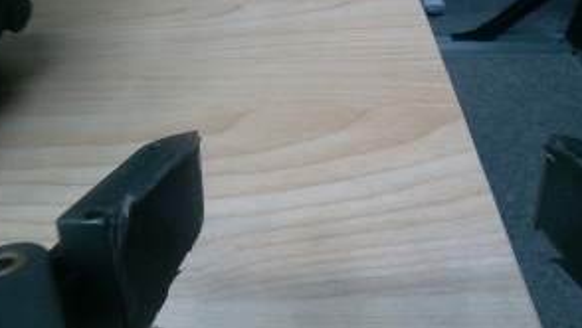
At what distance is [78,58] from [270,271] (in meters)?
0.166

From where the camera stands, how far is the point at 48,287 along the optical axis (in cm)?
5.9

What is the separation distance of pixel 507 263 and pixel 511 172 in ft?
2.906

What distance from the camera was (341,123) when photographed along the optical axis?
7.10 inches

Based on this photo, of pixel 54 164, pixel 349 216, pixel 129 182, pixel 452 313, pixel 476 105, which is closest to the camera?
pixel 129 182

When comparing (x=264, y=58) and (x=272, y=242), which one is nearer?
(x=272, y=242)

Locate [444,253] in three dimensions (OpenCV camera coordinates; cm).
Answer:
(4.9, 2.9, 13.6)

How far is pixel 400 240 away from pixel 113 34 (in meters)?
0.197

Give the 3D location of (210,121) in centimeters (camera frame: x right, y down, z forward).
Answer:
(-3.4, -1.8, 18.7)

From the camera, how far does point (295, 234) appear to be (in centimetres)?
14.6

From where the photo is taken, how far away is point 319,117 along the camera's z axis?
0.184 meters

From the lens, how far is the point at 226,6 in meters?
0.258

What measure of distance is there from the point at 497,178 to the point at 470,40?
0.551 m

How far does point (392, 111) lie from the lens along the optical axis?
0.601 ft

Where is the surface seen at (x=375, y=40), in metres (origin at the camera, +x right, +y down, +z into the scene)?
(0.045, -0.065, 0.221)

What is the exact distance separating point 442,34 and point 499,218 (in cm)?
127.7

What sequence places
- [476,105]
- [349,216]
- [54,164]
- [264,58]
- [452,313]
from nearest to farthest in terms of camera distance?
1. [452,313]
2. [349,216]
3. [54,164]
4. [264,58]
5. [476,105]

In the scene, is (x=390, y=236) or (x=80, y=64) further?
(x=80, y=64)

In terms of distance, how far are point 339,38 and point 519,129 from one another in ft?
3.064

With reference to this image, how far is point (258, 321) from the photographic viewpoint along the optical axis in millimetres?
127

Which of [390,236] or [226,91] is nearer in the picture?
[390,236]

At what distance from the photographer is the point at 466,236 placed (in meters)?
0.139

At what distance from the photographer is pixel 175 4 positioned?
0.865ft
